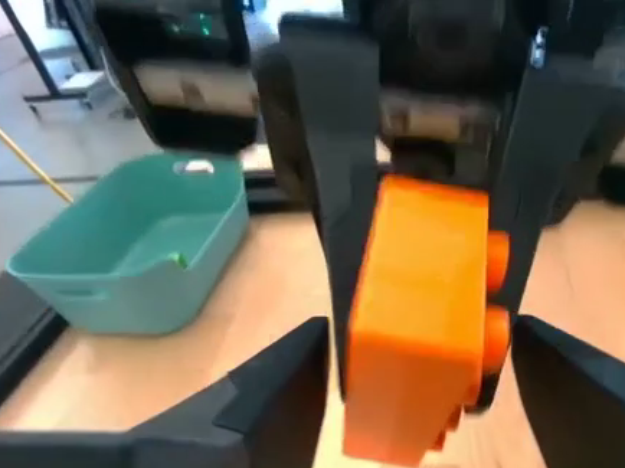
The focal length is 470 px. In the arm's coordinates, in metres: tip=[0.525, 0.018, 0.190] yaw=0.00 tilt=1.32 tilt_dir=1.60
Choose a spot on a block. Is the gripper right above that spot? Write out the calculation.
Block: pixel (419, 311)
Spot straight below the gripper: (419, 345)
Gap right in the picture ≈ 0.000 m
Gap up in the picture ≈ -0.028 m (as if seen from straight overhead; perspective puts the point's pixel above the landing spot)
Picture right, in the arm's axes = (cos(yaw), sin(yaw)) = (cos(0.00), sin(0.00)) = (1.000, 0.000)
Picture up, in the arm's axes = (-sin(yaw), cos(yaw)) = (0.000, 1.000)
Move = gap right × picture right + gap up × picture up = 0.000 × (1.000, 0.000) + (-0.028) × (0.000, 1.000) = (0.000, -0.028) m
Goal = tip + move = (0.525, 0.018) + (0.000, -0.028) = (0.525, -0.010) m
Distance to move = √(0.000² + (-0.028)²) = 0.028 m
Lined up (within 0.02 m)? 0.028 ≥ 0.02, so no
